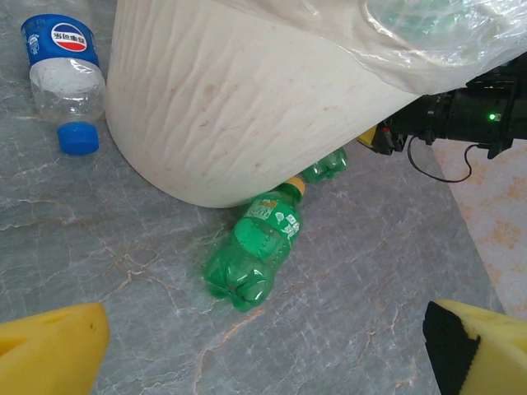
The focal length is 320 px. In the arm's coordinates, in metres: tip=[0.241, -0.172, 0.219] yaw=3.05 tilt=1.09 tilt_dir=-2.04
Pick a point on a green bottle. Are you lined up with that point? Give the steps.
Green bottle: pixel (251, 256)
Where the gripper would land if lowered straight down: (112, 357)
Error right in the image ~ 0.087 m
Error up in the image ~ 0.079 m
Image right, in the arm's axes = (cos(yaw), sin(yaw)) = (cos(3.05), sin(3.05)) = (-0.996, 0.091)
Image up, in the arm's axes = (-sin(yaw), cos(yaw)) = (-0.091, -0.996)
Move = error right * image right + error up * image up = 0.087 * (-0.996, 0.091) + 0.079 * (-0.091, -0.996) = (-0.094, -0.071) m
New position = tip + move = (0.241, -0.172) + (-0.094, -0.071) = (0.147, -0.243) m
Distance to move = sqrt((-0.094)**2 + (-0.071)**2) = 0.118 m
Lined up (within 0.02 m)? 0.118 >= 0.02, so no
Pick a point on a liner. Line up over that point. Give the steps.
Liner: pixel (428, 49)
Where the gripper would land if lowered straight down: (112, 357)
Error right in the image ~ 0.064 m
Error up in the image ~ 0.116 m
Image right, in the arm's axes = (cos(yaw), sin(yaw)) = (cos(3.05), sin(3.05)) = (-0.996, 0.091)
Image up, in the arm's axes = (-sin(yaw), cos(yaw)) = (-0.091, -0.996)
Move = error right * image right + error up * image up = 0.064 * (-0.996, 0.091) + 0.116 * (-0.091, -0.996) = (-0.074, -0.110) m
New position = tip + move = (0.241, -0.172) + (-0.074, -0.110) = (0.167, -0.282) m
Distance to move = sqrt((-0.074)**2 + (-0.110)**2) = 0.133 m
Lined up to begin with (within 0.02 m)? 0.133 >= 0.02, so no
